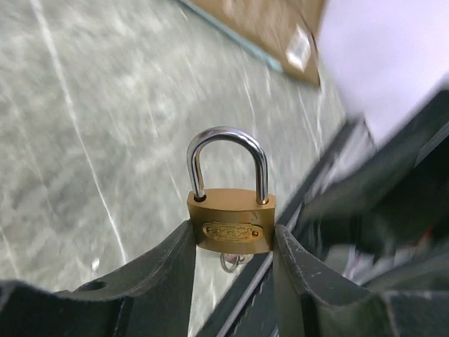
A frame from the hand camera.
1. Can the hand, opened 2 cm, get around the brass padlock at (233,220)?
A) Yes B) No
B
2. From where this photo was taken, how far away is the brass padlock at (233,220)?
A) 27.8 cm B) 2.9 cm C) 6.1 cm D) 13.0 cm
D
